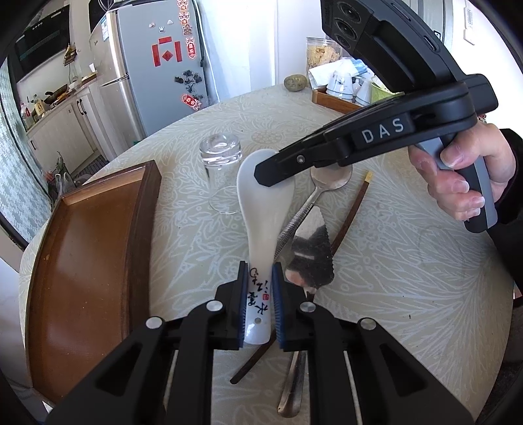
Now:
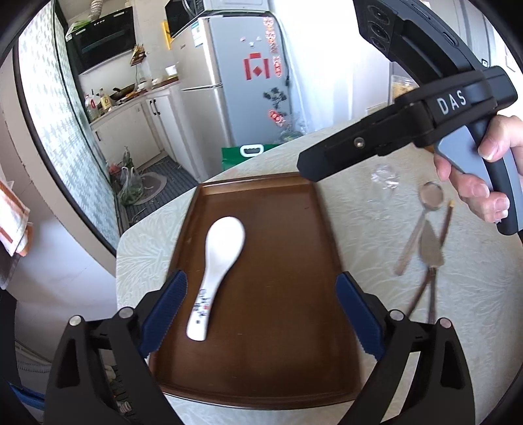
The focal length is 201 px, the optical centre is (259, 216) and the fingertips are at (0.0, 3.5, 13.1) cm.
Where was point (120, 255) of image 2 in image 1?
[20, 274]
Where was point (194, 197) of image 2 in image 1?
[53, 211]
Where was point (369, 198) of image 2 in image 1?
[227, 184]
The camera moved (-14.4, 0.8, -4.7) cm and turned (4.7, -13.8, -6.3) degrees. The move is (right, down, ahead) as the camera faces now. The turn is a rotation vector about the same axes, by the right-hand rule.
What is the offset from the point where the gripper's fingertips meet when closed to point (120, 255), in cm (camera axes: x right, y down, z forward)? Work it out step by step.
Same point in image 1: (20, 274)
Lens distortion: too large to triangulate
Estimated depth ~ 25.9 cm
Right of the camera ~ -22.2 cm
Down from the camera ~ 6.1 cm
From the fingertips = (right, down, depth) - fingertips = (-22.2, 6.1, 25.9) - (0.0, 3.5, 13.1) = (-22.2, 2.6, 12.8) cm
Would the fingertips close on that exact spot? no
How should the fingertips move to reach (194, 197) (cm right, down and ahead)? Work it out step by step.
Same point in image 1: (53, 211)
Lens distortion: too large to triangulate
Estimated depth ~ 28.0 cm
Right of the camera ~ -9.5 cm
Down from the camera ~ -2.7 cm
From the fingertips = (right, down, depth) - fingertips = (-9.5, -2.7, 28.0) - (0.0, 3.5, 13.1) = (-9.5, -6.2, 14.9) cm
Would the fingertips close on that exact spot? no
